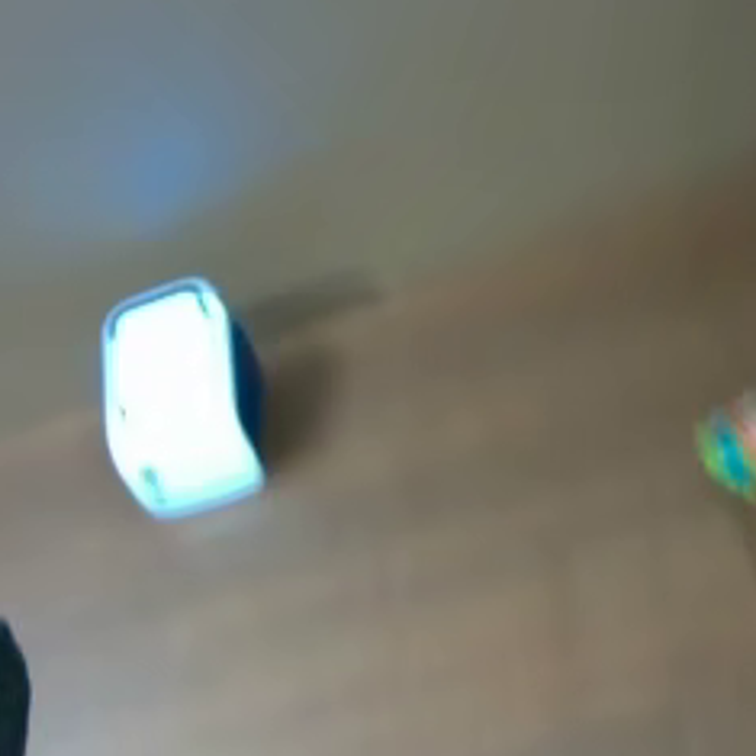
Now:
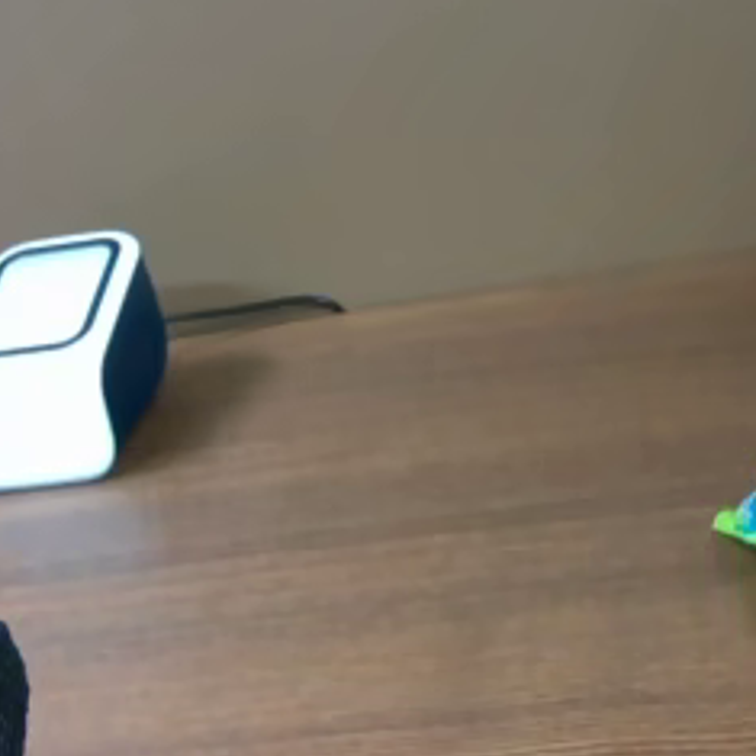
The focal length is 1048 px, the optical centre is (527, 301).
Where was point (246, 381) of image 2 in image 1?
[329, 375]
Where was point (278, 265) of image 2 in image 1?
[322, 274]
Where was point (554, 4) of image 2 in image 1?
[502, 41]
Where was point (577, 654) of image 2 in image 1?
[630, 577]
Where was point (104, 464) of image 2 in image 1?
[258, 484]
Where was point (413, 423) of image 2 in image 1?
[469, 402]
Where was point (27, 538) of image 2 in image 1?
[223, 549]
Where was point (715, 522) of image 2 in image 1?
[705, 472]
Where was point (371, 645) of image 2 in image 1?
[495, 593]
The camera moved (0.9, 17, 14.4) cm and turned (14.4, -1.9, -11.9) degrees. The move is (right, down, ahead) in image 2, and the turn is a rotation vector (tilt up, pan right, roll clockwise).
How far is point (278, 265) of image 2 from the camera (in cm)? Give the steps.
Match in image 1: (322, 274)
Lens distortion: small
With the camera's turn undone = (322, 274) rotated by (-14.4, 1.9, 11.9) degrees = (336, 500)
Disparity in y = 500 − 265 = 235 px
Pixels from centre = 500 − 301 = 199 px
Depth = (focal length × move down − pixels from centre × move ahead) / disparity = (1048 × 17 − 199 × 14.4) / 235 = (17816 − 2865.6) / 235 = 14950.4 / 235 = 63.6 cm
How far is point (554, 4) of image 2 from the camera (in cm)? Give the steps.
Match in image 1: (502, 41)
Lens distortion: small
With the camera's turn undone = (502, 41) rotated by (-14.4, 1.9, 11.9) degrees = (563, 312)
Disparity in y = 312 − 4 = 308 px
Pixels from centre = 312 − 301 = 11 px
Depth = (focal length × move down − pixels from centre × move ahead) / disparity = (1048 × 17 − 11 × 14.4) / 308 = (17816 − 158.4) / 308 = 17657.6 / 308 = 57.3 cm
